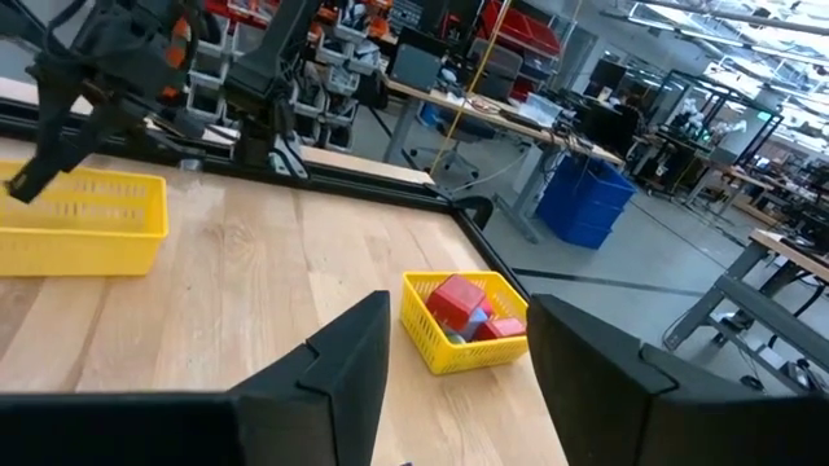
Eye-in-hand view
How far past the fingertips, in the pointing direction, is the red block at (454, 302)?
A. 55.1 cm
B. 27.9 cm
B
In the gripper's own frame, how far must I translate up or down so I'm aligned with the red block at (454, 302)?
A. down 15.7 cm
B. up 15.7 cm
A
